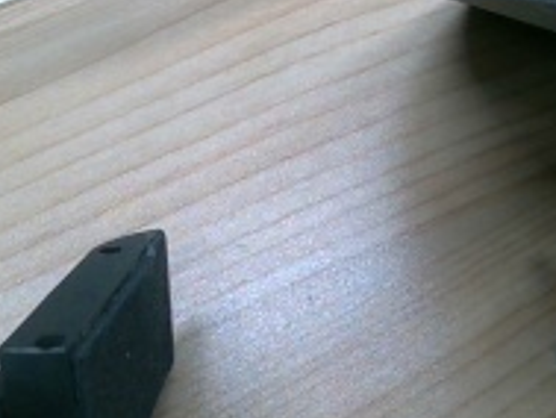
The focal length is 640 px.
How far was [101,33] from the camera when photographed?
0.483ft

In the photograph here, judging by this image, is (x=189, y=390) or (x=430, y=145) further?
(x=430, y=145)

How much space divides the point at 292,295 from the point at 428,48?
0.067m

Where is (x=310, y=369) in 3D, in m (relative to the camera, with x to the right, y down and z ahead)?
(0.005, 0.027, 0.104)

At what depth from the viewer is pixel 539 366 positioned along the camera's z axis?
10.2 cm

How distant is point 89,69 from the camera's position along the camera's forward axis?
5.57 inches

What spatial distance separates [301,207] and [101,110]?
0.048 m

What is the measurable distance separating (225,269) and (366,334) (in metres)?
0.028

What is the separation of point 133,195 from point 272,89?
37 mm

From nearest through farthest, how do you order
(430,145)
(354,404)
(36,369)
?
(36,369)
(354,404)
(430,145)

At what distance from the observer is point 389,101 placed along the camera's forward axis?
13.4 centimetres

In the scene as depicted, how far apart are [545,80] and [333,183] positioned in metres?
0.054

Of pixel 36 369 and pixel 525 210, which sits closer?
pixel 36 369

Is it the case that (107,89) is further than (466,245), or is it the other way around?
(107,89)

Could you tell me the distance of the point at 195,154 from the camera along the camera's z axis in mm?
128

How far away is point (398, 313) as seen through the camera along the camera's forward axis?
0.108 metres

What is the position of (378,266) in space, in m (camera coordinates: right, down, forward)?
(0.018, 0.010, 0.114)

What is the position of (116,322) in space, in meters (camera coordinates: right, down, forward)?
(-0.018, 0.013, 0.071)

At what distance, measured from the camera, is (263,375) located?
0.340ft

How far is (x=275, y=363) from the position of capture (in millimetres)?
105

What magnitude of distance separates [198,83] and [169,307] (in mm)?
63

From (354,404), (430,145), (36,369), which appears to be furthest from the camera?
(430,145)

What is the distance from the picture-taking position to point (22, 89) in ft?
0.456
